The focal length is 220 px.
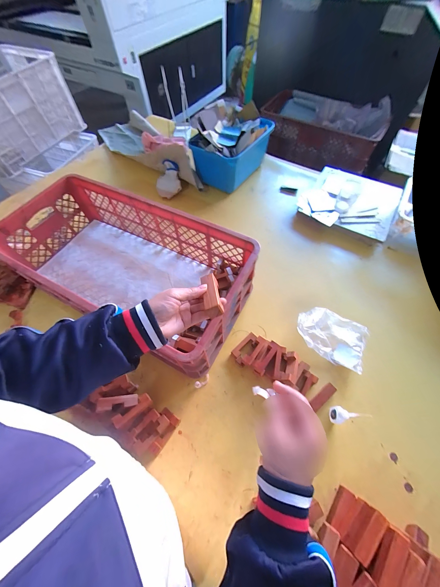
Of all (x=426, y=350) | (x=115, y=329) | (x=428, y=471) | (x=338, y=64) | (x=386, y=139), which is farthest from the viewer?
(x=386, y=139)

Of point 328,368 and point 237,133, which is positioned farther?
point 237,133

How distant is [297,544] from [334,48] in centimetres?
182.6

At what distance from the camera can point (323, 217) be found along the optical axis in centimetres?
75.3

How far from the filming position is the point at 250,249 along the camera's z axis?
547 millimetres

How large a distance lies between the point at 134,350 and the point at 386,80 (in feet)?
5.64

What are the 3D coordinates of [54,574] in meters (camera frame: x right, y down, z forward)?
(-0.102, 0.174, 0.137)

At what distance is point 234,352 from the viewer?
0.56 metres

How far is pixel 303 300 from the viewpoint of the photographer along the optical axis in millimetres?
670

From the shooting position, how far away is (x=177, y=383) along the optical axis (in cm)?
55.2

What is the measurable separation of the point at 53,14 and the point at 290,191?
2311 millimetres

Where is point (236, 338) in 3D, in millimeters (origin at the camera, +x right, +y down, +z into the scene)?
(44, 118, 587)

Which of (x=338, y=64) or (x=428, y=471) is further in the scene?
(x=338, y=64)

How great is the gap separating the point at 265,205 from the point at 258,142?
21.7cm

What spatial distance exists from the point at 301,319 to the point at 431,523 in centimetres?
43.1

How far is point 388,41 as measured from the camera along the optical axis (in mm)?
1005

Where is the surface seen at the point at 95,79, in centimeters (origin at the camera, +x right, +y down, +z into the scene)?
(-101.5, -174.8, 181.0)

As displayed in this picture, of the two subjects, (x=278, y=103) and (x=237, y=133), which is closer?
(x=237, y=133)

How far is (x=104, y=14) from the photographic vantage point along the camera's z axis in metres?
1.29

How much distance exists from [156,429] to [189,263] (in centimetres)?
45.2

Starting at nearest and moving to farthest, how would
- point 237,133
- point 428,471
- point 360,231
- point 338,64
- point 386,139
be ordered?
point 428,471, point 360,231, point 237,133, point 338,64, point 386,139

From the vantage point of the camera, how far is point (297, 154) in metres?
1.25

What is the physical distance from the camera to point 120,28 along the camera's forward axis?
1436 mm
